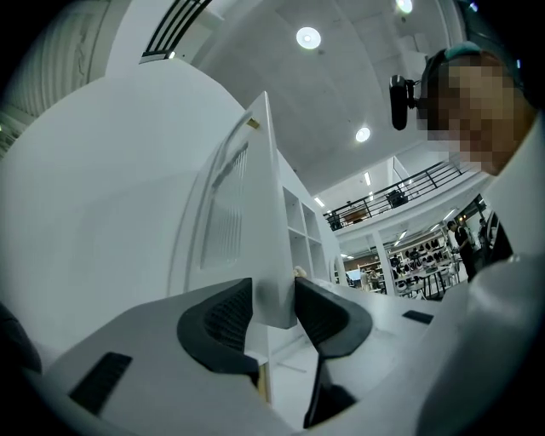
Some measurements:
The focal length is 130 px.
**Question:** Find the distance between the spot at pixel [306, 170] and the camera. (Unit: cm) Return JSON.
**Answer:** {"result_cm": 583.3}

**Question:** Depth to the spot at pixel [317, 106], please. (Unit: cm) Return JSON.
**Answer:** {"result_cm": 360.7}

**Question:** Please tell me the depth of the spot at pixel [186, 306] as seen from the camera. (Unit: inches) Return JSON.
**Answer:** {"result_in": 2.0}

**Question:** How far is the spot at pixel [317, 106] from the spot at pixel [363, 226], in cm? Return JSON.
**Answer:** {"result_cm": 459.1}

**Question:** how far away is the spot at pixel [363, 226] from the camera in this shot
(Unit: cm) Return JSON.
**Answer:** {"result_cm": 392.9}

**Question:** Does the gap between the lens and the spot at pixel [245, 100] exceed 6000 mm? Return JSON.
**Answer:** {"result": false}

